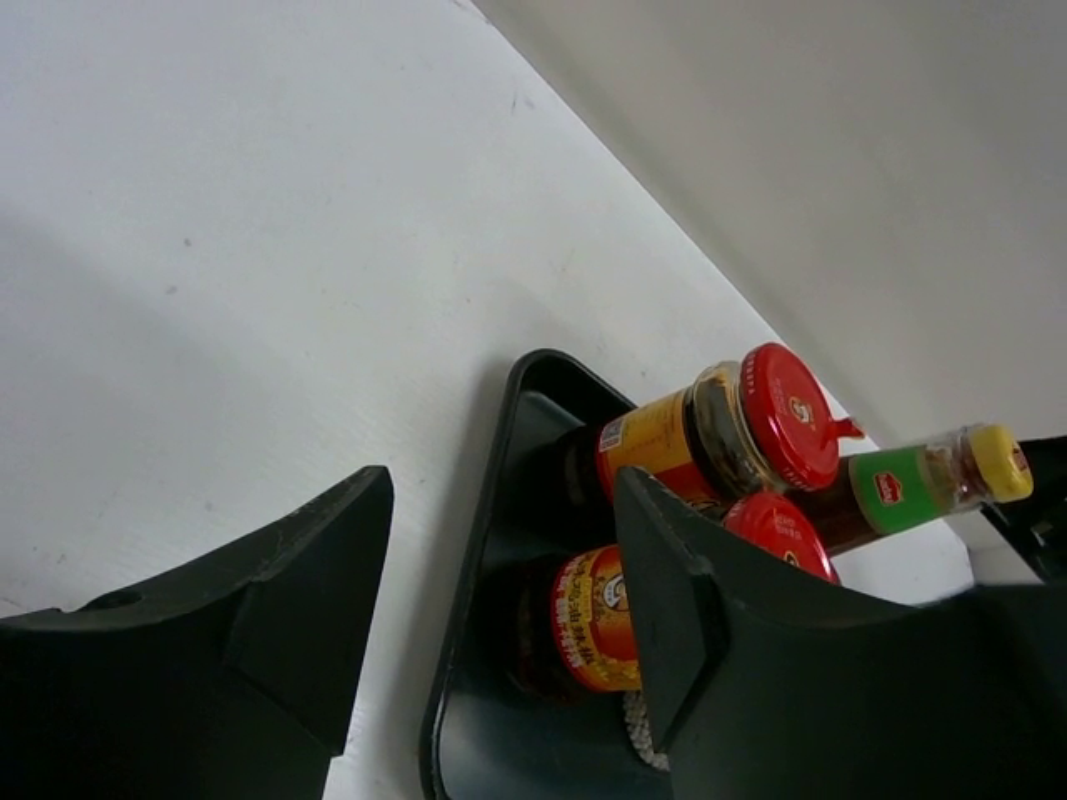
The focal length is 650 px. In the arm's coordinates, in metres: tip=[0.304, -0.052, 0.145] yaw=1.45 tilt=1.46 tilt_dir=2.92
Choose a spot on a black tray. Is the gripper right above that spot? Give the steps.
Black tray: at (494, 742)
Spot straight below the gripper: (259, 595)
Offset right in the picture: about 0.111 m
Offset up in the picture: about -0.043 m
Picture right, in the arm's axes = (cos(yaw), sin(yaw)) = (cos(1.45), sin(1.45)) = (0.121, 0.993)
Picture up, in the arm's axes = (-sin(yaw), cos(yaw)) = (-0.993, 0.121)
Move = offset right * picture right + offset up * picture up = 0.111 * (0.121, 0.993) + (-0.043) * (-0.993, 0.121) = (0.056, 0.105) m
Target = tip + move = (0.304, -0.052) + (0.056, 0.105) = (0.360, 0.053) m
Distance to move = sqrt(0.056^2 + 0.105^2) = 0.119 m
Lined up (within 0.02 m)? 0.119 >= 0.02, so no
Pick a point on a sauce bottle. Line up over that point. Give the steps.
Sauce bottle: at (894, 490)
Spot straight below the gripper: (259, 595)
Offset right in the picture: about 0.223 m
Offset up in the picture: about 0.057 m
Picture right, in the arm's axes = (cos(yaw), sin(yaw)) = (cos(1.45), sin(1.45)) = (0.121, 0.993)
Picture up, in the arm's axes = (-sin(yaw), cos(yaw)) = (-0.993, 0.121)
Move = offset right * picture right + offset up * picture up = 0.223 * (0.121, 0.993) + 0.057 * (-0.993, 0.121) = (-0.030, 0.228) m
Target = tip + move = (0.304, -0.052) + (-0.030, 0.228) = (0.274, 0.176) m
Distance to move = sqrt((-0.030)^2 + 0.228^2) = 0.230 m
Lined up to begin with (within 0.02 m)? 0.230 >= 0.02, so no
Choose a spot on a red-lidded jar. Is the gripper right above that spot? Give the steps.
Red-lidded jar: at (754, 429)
Spot straight below the gripper: (259, 595)
Offset right in the picture: about 0.133 m
Offset up in the picture: about 0.064 m
Picture right, in the arm's axes = (cos(yaw), sin(yaw)) = (cos(1.45), sin(1.45)) = (0.121, 0.993)
Picture up, in the arm's axes = (-sin(yaw), cos(yaw)) = (-0.993, 0.121)
Move = offset right * picture right + offset up * picture up = 0.133 * (0.121, 0.993) + 0.064 * (-0.993, 0.121) = (-0.047, 0.140) m
Target = tip + move = (0.304, -0.052) + (-0.047, 0.140) = (0.257, 0.088) m
Distance to move = sqrt((-0.047)^2 + 0.140^2) = 0.148 m
Lined up (within 0.02 m)? 0.148 >= 0.02, so no
